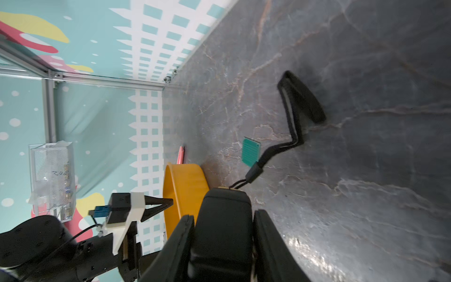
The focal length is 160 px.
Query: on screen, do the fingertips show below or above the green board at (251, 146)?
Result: below
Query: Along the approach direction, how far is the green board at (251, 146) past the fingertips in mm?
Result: 101 mm
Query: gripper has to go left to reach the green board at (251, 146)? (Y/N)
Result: N
